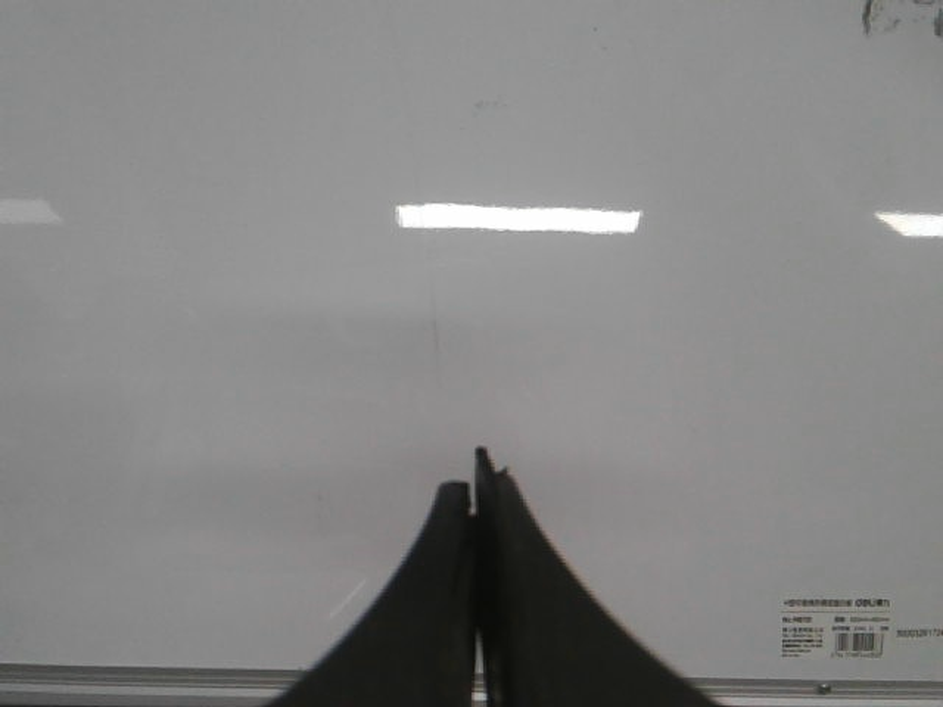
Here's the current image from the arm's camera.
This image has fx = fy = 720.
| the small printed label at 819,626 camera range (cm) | 32.9 |
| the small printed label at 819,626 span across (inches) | 1.1 |
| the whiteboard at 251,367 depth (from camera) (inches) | 12.2 |
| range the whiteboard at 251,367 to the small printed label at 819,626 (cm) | 27.7 |
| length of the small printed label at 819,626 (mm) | 49 |
